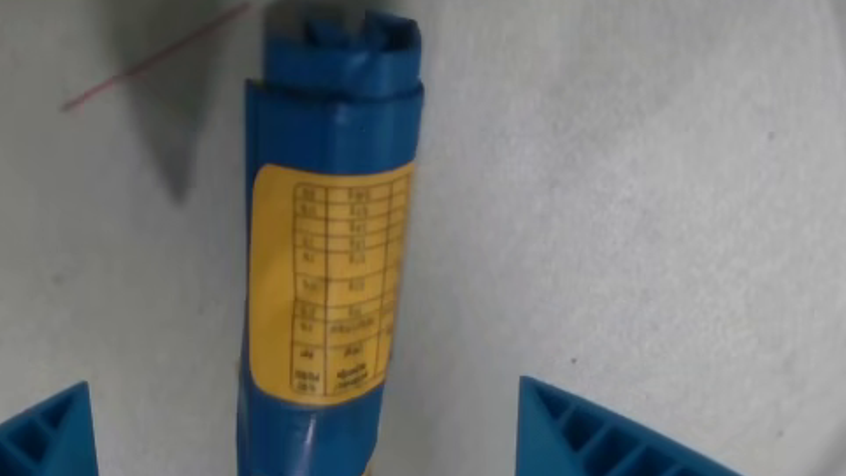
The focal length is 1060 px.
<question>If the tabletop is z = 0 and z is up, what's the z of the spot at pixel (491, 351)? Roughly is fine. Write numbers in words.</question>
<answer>Zero centimetres</answer>
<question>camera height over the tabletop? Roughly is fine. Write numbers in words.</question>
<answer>Twenty-three centimetres</answer>
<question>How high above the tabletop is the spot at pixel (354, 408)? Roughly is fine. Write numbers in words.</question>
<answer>Three centimetres</answer>
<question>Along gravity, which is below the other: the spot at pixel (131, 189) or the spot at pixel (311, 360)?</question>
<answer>The spot at pixel (131, 189)</answer>
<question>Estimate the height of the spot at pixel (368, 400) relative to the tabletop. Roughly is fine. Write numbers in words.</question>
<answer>Three centimetres</answer>
